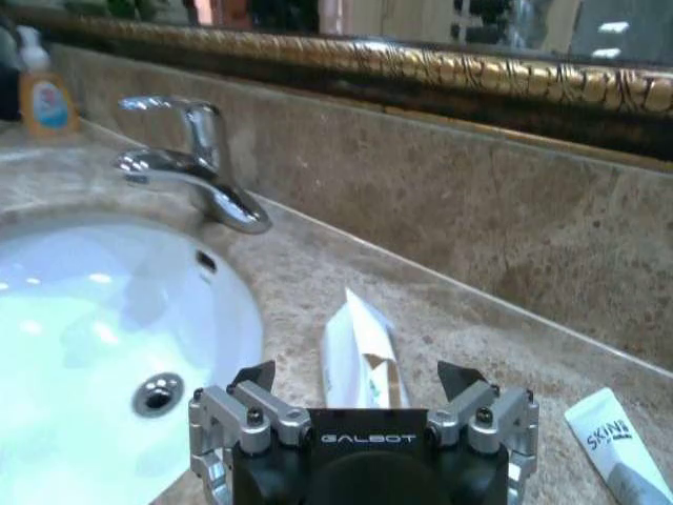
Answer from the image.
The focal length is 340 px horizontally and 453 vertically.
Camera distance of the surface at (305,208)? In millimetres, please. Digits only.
484
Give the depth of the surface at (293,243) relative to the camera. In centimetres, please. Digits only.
43.4
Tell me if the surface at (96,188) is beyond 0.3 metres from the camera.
Yes.
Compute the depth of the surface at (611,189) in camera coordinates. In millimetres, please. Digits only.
283
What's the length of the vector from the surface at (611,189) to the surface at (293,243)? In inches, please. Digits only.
12.8
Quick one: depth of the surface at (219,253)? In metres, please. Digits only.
0.436
